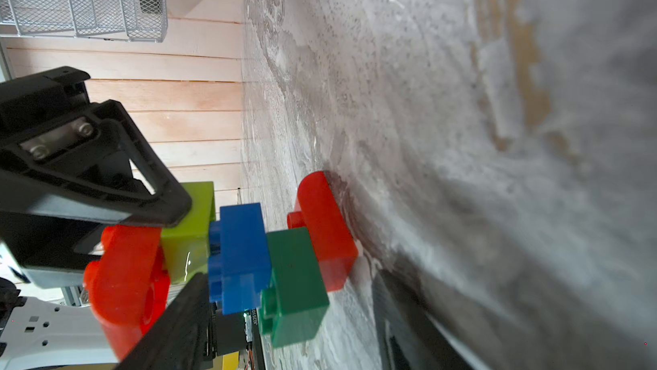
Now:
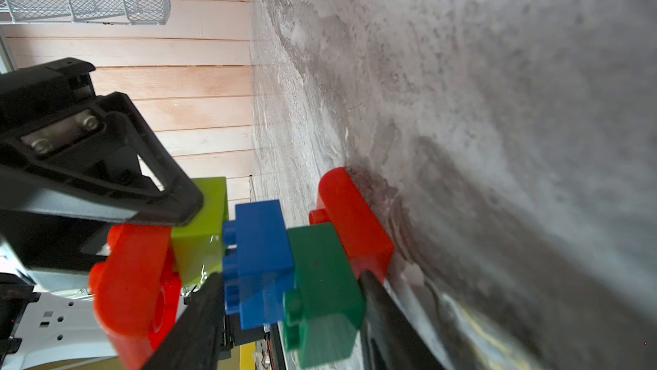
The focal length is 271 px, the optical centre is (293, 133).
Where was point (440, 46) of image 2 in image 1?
[369, 75]
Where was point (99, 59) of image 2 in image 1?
[97, 71]
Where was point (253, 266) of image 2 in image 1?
moved
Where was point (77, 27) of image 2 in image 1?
[79, 42]
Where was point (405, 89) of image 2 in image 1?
[350, 105]
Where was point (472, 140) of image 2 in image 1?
[386, 141]
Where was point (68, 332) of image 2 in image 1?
[53, 337]
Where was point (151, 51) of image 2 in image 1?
[146, 65]
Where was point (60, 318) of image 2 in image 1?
[45, 324]
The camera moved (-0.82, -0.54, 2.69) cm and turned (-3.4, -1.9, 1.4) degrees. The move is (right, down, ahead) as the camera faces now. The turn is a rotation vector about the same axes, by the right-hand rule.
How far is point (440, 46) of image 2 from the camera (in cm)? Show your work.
In image 1: (369, 75)
Lens distortion: small
Corrected for the turn = (369, 75) rotated by (3.4, 1.9, -1.4) degrees = (378, 55)
Shift in x = 378 - 440 = -62 px
Pixels from centre = 378 - 293 = 85 px
Depth = (focal length * move right - pixels from centre * move ahead) / shift = (271 * (-0.82) - 85 * 2.69) / (-62) = (-222.22 - 228.65) / (-62) = -450.87 / (-62) = 7.3 cm
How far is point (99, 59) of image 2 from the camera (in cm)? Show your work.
In image 1: (97, 71)
Lens distortion: small
Corrected for the turn = (97, 71) rotated by (3.4, 1.9, -1.4) degrees = (106, 60)
Shift in x = 106 - 99 = 7 px, too small to triangulate
Depth: about 50.3 cm
